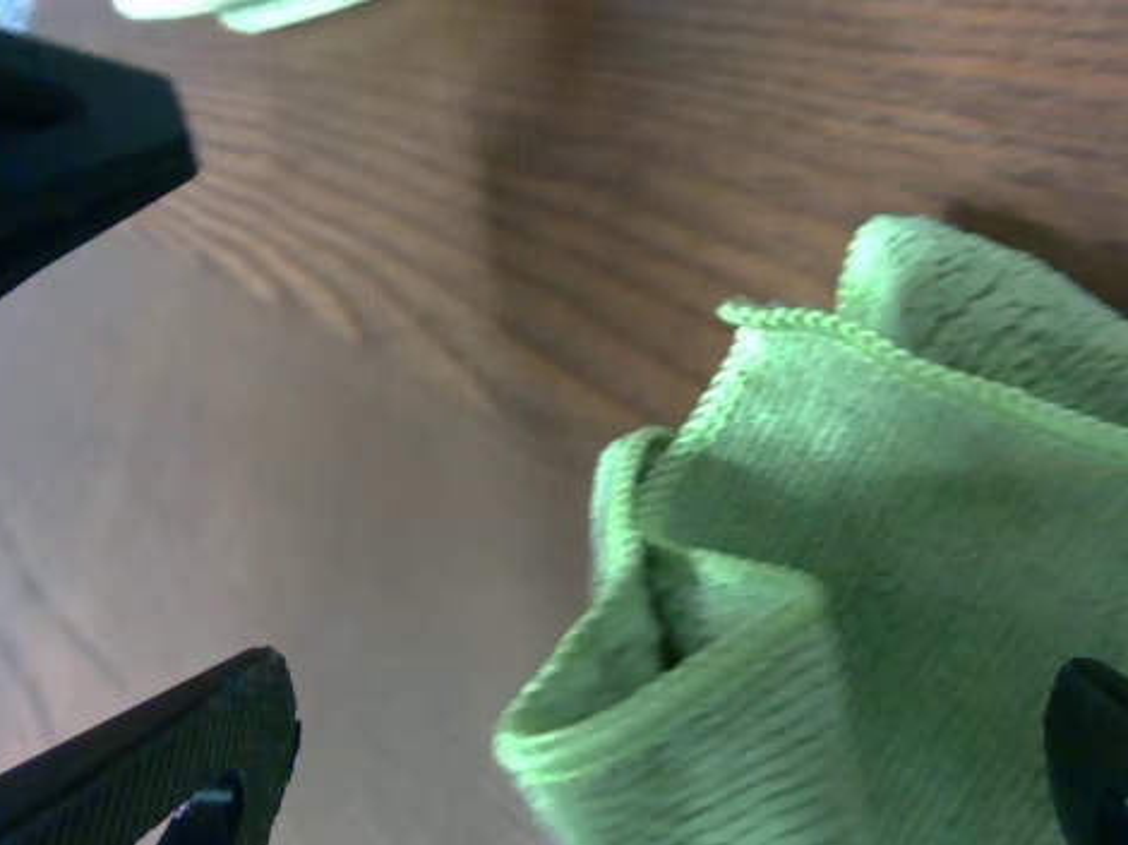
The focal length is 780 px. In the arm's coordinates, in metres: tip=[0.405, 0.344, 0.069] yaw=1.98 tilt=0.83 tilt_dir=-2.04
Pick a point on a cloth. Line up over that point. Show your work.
Cloth: pixel (966, 493)
Going straight down, the gripper lands at: (723, 698)
Offset right in the image ≈ 0.024 m
Offset up in the image ≈ 0.030 m
Image right, in the arm's axes = (cos(yaw), sin(yaw)) = (cos(1.98), sin(1.98)) = (-0.398, 0.917)
Image up, in the arm's axes = (-sin(yaw), cos(yaw)) = (-0.917, -0.398)
Move = offset right × image right + offset up × image up = 0.024 × (-0.398, 0.917) + 0.030 × (-0.917, -0.398) = (-0.037, 0.010) m
Target = tip + move = (0.405, 0.344) + (-0.037, 0.010) = (0.368, 0.354) m
Length of the move = √((-0.037)² + 0.010²) = 0.038 m
Lined up before the move (within 0.02 m)? 0.038 ≥ 0.02, so no
